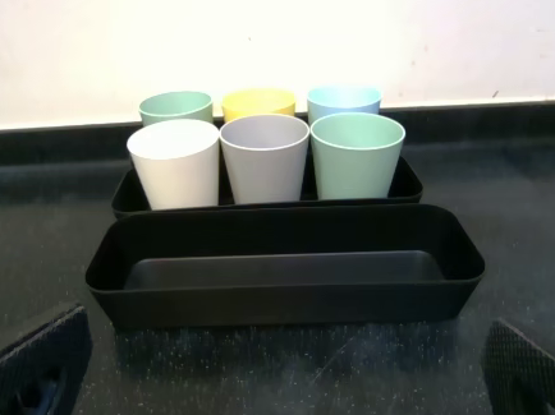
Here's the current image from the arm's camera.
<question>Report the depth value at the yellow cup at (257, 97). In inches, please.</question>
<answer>16.5 in, roughly.</answer>
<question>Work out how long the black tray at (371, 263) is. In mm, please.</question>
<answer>I'd say 264 mm.</answer>
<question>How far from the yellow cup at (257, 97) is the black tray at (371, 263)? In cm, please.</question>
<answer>That's roughly 20.3 cm.</answer>
